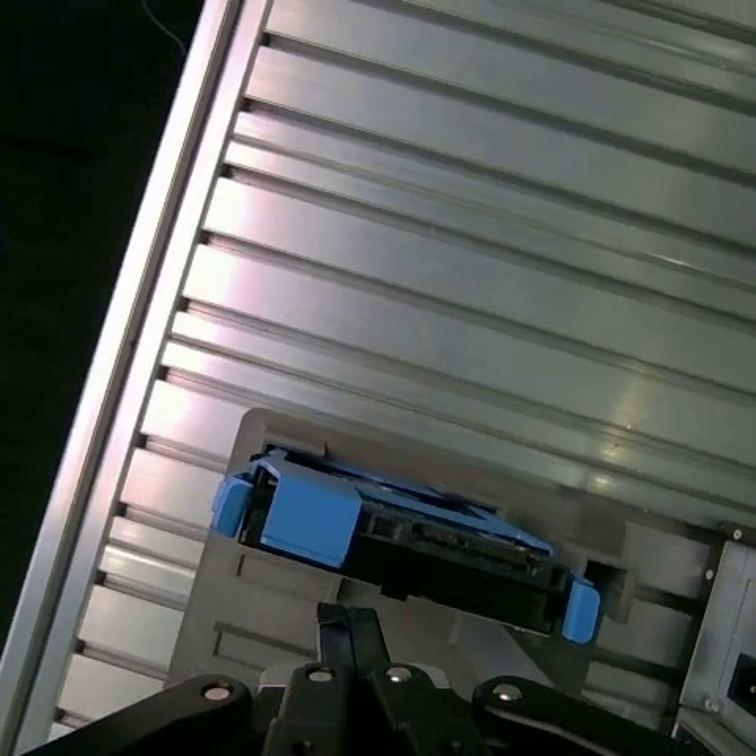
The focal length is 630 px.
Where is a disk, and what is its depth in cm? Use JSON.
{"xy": [421, 536], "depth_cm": 19.0}
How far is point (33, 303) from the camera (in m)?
1.146
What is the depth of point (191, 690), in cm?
10.3
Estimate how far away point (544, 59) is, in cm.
34.8
